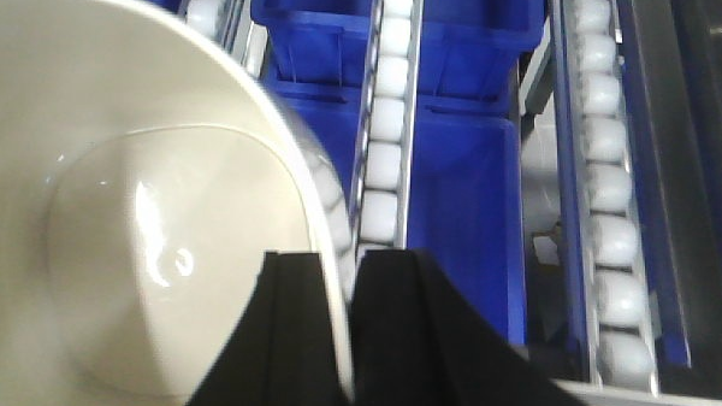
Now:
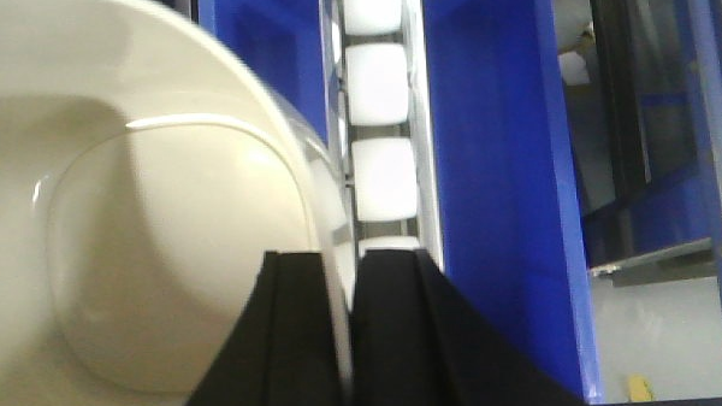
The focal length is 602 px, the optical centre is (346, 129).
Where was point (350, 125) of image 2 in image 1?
[371, 136]
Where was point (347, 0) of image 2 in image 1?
[380, 78]
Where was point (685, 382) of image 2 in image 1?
out of view
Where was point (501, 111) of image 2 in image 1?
[475, 252]
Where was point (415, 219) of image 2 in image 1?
[398, 187]
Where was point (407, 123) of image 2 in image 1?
[401, 140]
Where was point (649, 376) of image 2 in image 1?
out of view
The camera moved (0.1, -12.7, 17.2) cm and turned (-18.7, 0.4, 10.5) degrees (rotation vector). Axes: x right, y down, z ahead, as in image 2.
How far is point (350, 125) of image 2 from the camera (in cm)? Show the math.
In image 1: (371, 136)
Lens distortion: small
Without the rotation = (371, 136) rotated by (18.7, -0.4, -10.5) degrees = (350, -70)
Parallax in y = -70 − 125 = -195 px
Pixels from centre = -70 − 129 = -199 px
Depth = (focal length × move down − pixels from centre × move ahead) ÷ parallax = (602 × (-12.7) − (-199) × 17.2) ÷ (-195) = (-7645.4 − (-3422.8)) ÷ (-195) = -4222.6 ÷ (-195) = 21.7 cm
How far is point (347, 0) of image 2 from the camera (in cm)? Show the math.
In image 1: (380, 78)
Lens distortion: small
Without the rotation = (380, 78) rotated by (18.7, -0.4, -10.5) degrees = (349, -138)
Parallax in y = -138 − 0 = -138 px
Pixels from centre = -138 − 129 = -267 px
Depth = (focal length × move down − pixels from centre × move ahead) ÷ parallax = (602 × (-12.7) − (-267) × 17.2) ÷ (-138) = (-7645.4 − (-4592.4)) ÷ (-138) = -3053 ÷ (-138) = 22.1 cm
